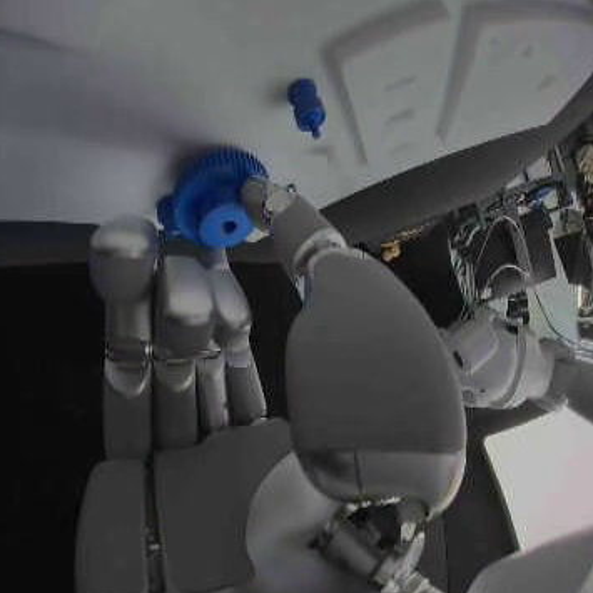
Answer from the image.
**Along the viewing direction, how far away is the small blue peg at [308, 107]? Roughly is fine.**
8 cm.

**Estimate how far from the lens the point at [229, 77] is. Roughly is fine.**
7 cm or so.

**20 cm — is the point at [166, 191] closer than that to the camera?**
yes

